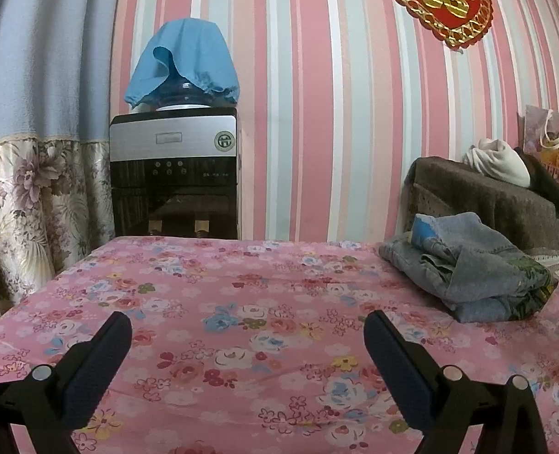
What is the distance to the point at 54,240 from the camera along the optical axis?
21.27 inches

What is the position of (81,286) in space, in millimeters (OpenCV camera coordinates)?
(-281, 85, 327)

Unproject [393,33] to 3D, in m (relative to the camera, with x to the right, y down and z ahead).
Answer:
(0.478, -0.762, 0.865)

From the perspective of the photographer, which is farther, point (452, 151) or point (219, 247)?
point (452, 151)

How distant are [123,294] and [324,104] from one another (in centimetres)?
88.8

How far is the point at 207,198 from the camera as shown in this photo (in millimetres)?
716

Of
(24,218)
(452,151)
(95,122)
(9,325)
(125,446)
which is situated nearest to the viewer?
(125,446)

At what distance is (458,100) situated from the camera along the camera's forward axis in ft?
3.11

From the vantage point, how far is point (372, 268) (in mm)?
461

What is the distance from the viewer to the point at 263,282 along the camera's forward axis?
0.40m

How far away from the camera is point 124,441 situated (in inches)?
5.04

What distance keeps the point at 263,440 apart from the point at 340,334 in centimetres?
15.1

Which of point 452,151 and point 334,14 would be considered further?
point 452,151

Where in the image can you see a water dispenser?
(174, 170)

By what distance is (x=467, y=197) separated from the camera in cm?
67.4

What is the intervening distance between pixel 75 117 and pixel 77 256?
1.293 feet

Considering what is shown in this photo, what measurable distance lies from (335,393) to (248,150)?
34.86 inches

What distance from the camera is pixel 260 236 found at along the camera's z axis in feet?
3.48
